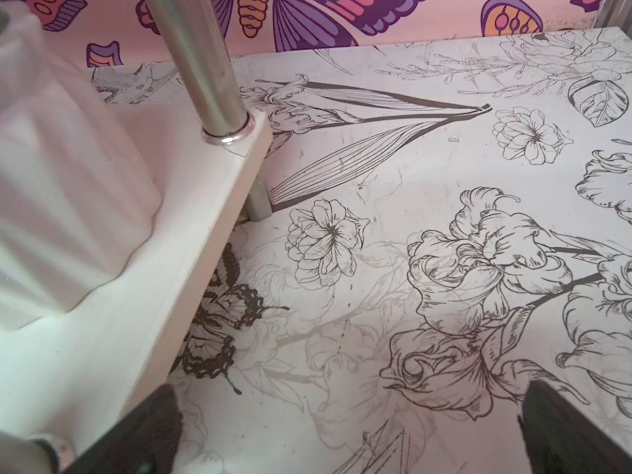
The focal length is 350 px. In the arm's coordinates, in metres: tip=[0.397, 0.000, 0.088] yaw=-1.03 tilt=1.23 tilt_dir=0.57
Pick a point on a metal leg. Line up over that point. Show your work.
Metal leg: pixel (256, 205)
Going straight down, the gripper lands at: (364, 463)
Gap right in the image: about -0.069 m
Gap up in the image: about 0.134 m
Image right, in the arm's axes = (cos(yaw), sin(yaw)) = (cos(-1.03), sin(-1.03)) = (0.515, -0.857)
Image up, in the arm's axes = (-sin(yaw), cos(yaw)) = (0.857, 0.515)
Move = gap right * image right + gap up * image up = -0.069 * (0.515, -0.857) + 0.134 * (0.857, 0.515) = (0.079, 0.128) m
Goal = tip + move = (0.397, 0.000) + (0.079, 0.128) = (0.476, 0.128) m
Length of the move = sqrt(0.079^2 + 0.128^2) = 0.150 m
Lined up already (within 0.02 m)? 0.150 >= 0.02, so no
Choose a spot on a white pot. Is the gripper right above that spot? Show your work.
White pot: pixel (11, 199)
Going straight down, the gripper lands at: (364, 463)
Gap right in the image: about -0.101 m
Gap up in the image: about 0.044 m
Image right, in the arm's axes = (cos(yaw), sin(yaw)) = (cos(-1.03), sin(-1.03)) = (0.515, -0.857)
Image up, in the arm's axes = (-sin(yaw), cos(yaw)) = (0.857, 0.515)
Move = gap right * image right + gap up * image up = -0.101 * (0.515, -0.857) + 0.044 * (0.857, 0.515) = (-0.014, 0.109) m
Goal = tip + move = (0.397, 0.000) + (-0.014, 0.109) = (0.383, 0.109) m
Length of the move = sqrt((-0.014)^2 + 0.109^2) = 0.110 m
Lined up (within 0.02 m)? 0.110 >= 0.02, so no
